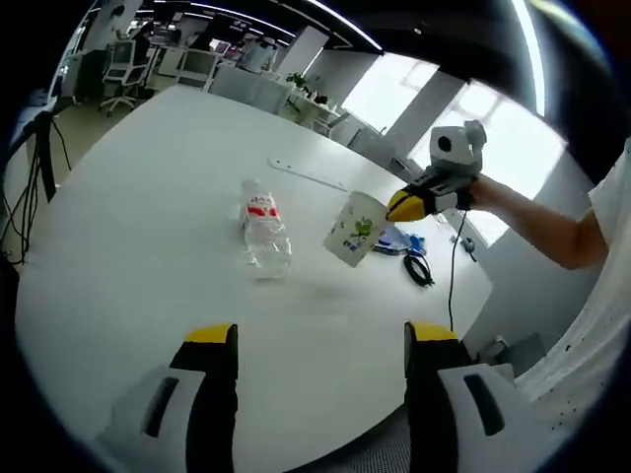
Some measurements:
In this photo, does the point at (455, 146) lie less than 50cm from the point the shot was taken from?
Yep
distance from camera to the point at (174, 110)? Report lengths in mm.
About 436mm
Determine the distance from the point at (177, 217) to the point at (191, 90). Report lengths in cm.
About 84.4cm
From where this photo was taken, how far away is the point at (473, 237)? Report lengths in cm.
About 191.9cm
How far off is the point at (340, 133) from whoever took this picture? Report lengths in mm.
About 3841mm
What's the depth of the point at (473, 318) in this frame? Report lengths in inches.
About 23.0in
